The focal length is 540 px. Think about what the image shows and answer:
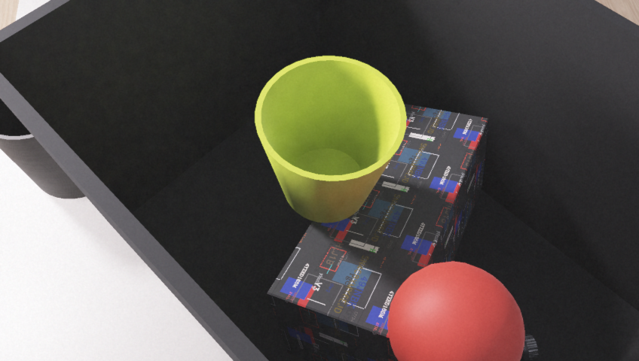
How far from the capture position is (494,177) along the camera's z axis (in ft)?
1.49

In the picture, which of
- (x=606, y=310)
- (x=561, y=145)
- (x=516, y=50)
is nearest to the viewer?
(x=516, y=50)

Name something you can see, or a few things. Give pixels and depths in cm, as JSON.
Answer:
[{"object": "box", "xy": [382, 242], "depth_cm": 31.7}, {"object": "cup", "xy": [329, 133], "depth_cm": 34.1}]

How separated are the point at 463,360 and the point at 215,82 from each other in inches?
11.83

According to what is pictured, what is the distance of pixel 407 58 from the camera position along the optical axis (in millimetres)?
436

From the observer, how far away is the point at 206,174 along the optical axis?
0.49 m

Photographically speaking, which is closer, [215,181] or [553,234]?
[553,234]

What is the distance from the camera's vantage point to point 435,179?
1.141 ft

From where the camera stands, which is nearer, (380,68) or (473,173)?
(473,173)

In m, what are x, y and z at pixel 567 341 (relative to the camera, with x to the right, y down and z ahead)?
(0.192, 0.126, 0.420)

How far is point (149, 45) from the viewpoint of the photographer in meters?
0.36

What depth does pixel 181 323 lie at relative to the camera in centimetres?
43.0

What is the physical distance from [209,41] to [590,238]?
32.6 centimetres

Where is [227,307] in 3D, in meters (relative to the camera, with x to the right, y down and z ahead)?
(-0.074, 0.102, 0.433)

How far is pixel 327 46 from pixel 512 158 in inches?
7.99

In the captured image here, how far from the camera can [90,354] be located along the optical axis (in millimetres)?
419

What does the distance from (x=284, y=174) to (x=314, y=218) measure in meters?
0.06

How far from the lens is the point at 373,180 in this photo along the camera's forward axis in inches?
11.16
